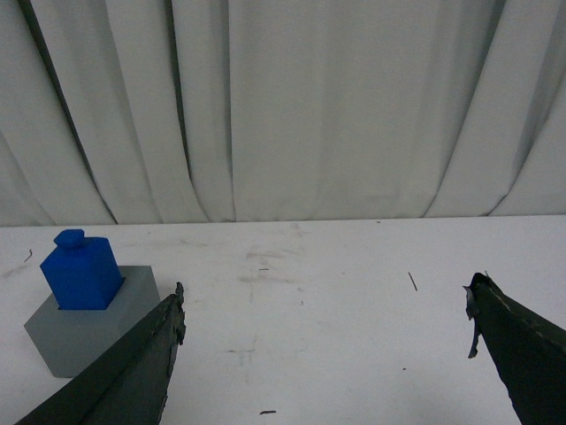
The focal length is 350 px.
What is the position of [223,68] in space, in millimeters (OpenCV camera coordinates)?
(-80, -196, 465)

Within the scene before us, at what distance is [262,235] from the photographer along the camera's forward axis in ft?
1.960

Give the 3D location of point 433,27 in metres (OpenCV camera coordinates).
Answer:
(0.188, -0.237, 0.436)

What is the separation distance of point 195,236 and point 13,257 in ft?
0.944

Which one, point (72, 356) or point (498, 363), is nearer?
point (498, 363)

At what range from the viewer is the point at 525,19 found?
0.427m

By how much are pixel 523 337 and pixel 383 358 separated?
1.098 feet

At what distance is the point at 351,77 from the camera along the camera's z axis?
0.470 meters

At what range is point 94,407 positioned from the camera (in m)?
0.062

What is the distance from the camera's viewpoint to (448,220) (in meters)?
0.629

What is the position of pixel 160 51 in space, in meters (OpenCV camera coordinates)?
(-0.155, -0.208, 0.440)

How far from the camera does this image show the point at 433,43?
1.477 feet

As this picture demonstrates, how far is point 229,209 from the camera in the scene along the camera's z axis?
2.008 feet

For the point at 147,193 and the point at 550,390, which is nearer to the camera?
the point at 550,390

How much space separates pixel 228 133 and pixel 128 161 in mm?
167

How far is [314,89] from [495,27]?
24.6 cm

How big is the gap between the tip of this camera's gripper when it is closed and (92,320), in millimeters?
308

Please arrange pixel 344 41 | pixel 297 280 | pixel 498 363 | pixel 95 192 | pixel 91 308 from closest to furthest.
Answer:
1. pixel 498 363
2. pixel 91 308
3. pixel 344 41
4. pixel 297 280
5. pixel 95 192

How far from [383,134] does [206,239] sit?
32.7 centimetres

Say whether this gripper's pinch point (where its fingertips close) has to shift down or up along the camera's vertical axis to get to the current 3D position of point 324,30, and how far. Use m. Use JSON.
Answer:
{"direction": "up", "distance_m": 0.254}

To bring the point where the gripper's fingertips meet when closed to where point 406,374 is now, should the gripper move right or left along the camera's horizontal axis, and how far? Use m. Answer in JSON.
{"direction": "right", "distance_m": 0.121}

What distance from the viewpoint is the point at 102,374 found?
0.069 metres

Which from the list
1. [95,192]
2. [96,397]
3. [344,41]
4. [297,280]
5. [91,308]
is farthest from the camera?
[95,192]

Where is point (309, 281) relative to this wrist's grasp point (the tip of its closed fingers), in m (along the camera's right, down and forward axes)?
(0.030, 0.068, 0.398)

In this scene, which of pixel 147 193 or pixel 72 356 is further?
pixel 147 193

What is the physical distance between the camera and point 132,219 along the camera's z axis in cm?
62.8

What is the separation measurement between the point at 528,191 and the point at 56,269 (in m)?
0.686
